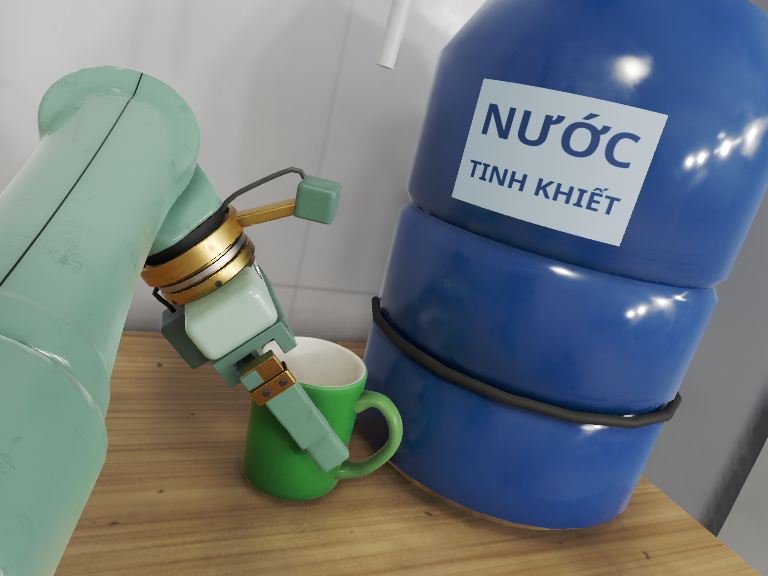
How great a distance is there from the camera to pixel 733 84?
320 millimetres

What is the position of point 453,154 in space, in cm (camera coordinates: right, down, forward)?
(4.9, -9.4, 38.4)

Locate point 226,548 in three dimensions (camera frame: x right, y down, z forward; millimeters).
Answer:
(-98, 161, 338)

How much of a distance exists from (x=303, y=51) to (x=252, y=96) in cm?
6.9

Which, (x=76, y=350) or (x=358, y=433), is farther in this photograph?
(x=358, y=433)

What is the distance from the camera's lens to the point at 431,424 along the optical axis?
0.41 m

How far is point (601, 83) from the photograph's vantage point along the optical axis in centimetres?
32.1

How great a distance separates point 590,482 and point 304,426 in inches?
8.65

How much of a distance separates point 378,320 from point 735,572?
347mm

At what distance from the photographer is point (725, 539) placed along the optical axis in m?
1.27

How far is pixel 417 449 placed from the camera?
1.375 ft

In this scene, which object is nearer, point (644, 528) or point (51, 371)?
point (51, 371)

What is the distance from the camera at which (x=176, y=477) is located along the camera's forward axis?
0.39 m

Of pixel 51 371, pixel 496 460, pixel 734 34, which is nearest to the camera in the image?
pixel 51 371

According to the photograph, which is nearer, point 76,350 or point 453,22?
point 76,350

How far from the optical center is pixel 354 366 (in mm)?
418

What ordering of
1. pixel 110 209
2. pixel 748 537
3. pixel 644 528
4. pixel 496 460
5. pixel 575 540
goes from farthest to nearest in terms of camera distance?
pixel 748 537, pixel 644 528, pixel 575 540, pixel 496 460, pixel 110 209

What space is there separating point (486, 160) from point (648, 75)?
0.10 metres

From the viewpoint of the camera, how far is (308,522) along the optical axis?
1.231ft

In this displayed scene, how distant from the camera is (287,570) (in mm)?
333

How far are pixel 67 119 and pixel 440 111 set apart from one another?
244 millimetres

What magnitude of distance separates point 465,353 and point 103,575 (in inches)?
10.04

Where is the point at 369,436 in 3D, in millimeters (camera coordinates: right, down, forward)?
(-12, 126, 463)
